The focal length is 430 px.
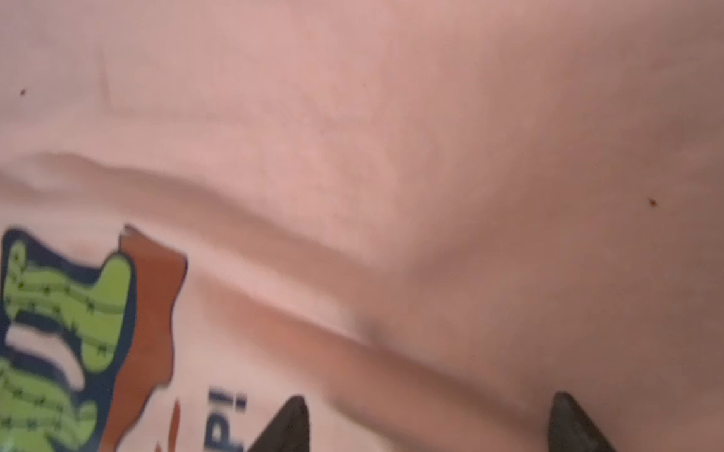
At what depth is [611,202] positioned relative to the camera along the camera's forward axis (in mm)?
90

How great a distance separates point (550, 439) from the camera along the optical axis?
0.308ft

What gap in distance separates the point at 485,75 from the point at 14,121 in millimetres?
195

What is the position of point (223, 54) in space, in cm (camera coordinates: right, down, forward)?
(-4.4, -5.3, 14.4)

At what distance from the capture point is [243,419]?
0.454 feet

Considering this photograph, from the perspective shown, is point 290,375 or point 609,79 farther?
point 290,375

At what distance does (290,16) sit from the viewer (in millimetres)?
132

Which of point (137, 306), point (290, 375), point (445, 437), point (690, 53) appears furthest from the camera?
point (137, 306)

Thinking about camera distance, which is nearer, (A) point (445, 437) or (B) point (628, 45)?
(B) point (628, 45)

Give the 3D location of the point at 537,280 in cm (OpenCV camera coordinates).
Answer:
(4.2, 1.2, 9.8)

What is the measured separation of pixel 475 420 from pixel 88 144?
0.162 meters

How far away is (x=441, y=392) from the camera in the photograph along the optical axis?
0.360ft

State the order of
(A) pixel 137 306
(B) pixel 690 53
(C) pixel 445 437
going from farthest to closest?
(A) pixel 137 306 > (C) pixel 445 437 > (B) pixel 690 53

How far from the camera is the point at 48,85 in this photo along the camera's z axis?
7.34 inches

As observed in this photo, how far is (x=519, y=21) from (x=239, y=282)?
4.21 inches

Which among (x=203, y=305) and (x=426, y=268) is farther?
(x=203, y=305)

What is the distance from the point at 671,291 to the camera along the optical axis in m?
0.085

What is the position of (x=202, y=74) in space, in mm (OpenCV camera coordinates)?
(-52, -48, 148)

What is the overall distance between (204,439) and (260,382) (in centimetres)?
2.6

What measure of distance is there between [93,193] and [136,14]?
0.207 feet

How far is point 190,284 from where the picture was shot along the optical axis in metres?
0.149

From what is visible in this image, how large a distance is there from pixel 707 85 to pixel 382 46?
8.1 centimetres

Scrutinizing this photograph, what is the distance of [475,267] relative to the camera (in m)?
0.105
